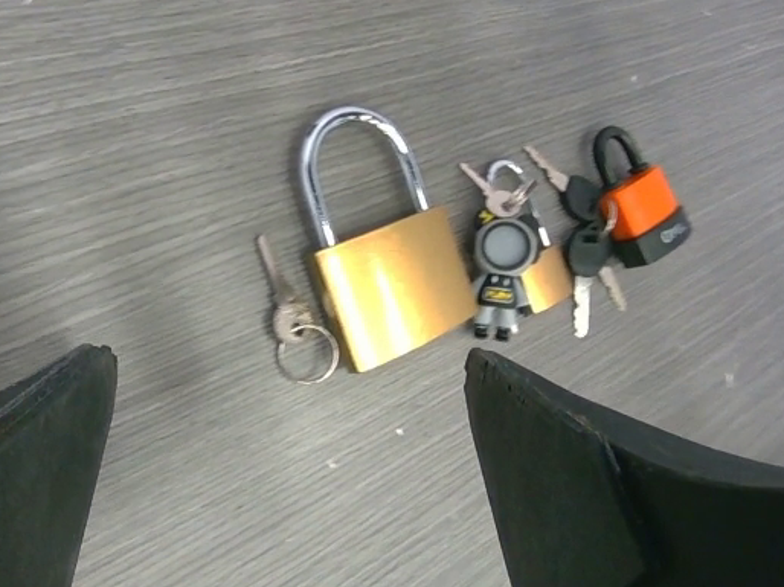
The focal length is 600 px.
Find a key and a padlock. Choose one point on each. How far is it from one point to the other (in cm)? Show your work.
Key: pixel (580, 194), depth ≈ 30.4 cm
Padlock: pixel (397, 290), depth ≈ 23.4 cm
Gap across the image ≈ 11.5 cm
Depth gap = 30.4 - 23.4 = 7.0 cm
Straight-line distance = sqrt(gap across the image^2 + depth gap^2) = sqrt(11.5^2 + 7.0^2) = 13.5 cm
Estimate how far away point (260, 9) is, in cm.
23.2
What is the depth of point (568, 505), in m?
0.10
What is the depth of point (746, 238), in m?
0.39
